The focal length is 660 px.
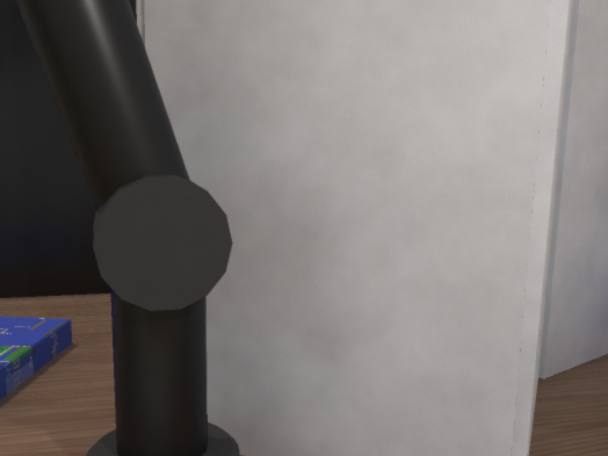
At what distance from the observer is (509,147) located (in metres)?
0.350

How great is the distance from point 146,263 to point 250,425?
0.165 metres

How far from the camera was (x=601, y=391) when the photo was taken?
56.4 centimetres

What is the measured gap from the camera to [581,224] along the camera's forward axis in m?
0.585

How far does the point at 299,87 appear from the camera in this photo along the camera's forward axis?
38.8 centimetres

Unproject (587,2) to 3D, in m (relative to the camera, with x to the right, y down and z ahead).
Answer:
(0.227, -0.180, 0.541)

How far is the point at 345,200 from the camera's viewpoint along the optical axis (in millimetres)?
387

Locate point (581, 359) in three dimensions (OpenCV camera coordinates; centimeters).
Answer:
(26.1, 12.4, 62.0)

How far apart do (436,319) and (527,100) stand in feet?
0.421

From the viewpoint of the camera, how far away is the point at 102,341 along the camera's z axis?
661 mm

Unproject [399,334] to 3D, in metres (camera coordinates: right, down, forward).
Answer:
(0.056, 0.063, 0.385)

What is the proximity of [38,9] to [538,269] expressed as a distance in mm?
282

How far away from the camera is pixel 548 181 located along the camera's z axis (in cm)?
34.8

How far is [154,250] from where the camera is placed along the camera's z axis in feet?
1.048

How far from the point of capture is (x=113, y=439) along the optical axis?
15.05 inches
